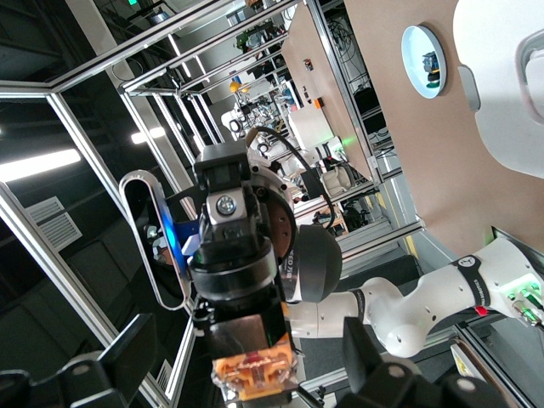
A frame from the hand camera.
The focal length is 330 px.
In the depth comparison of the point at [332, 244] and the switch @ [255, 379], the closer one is the switch @ [255, 379].
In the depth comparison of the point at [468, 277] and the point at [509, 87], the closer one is the point at [509, 87].
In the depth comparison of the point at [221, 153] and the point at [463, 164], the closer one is the point at [221, 153].
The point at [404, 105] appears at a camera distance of 1.100 m.
